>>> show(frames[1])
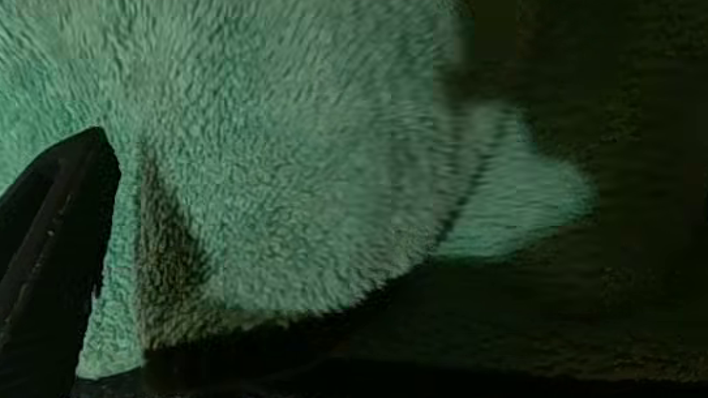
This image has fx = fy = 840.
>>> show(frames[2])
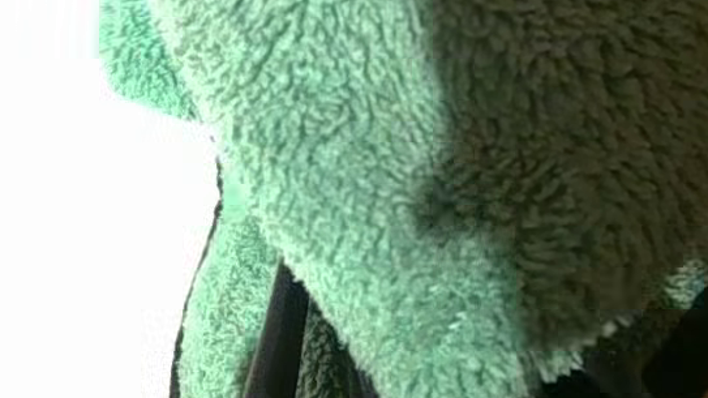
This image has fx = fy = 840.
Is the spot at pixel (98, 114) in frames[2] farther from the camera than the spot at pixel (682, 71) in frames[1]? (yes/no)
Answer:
Yes
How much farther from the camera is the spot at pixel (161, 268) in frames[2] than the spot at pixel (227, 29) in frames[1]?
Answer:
0.095 m
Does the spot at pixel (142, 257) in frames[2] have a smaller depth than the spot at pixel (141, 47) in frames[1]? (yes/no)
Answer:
No
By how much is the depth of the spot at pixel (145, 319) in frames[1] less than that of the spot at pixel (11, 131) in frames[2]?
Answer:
0.082 m
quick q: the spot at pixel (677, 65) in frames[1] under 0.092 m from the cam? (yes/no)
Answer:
No
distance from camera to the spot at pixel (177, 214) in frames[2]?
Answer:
0.216 m
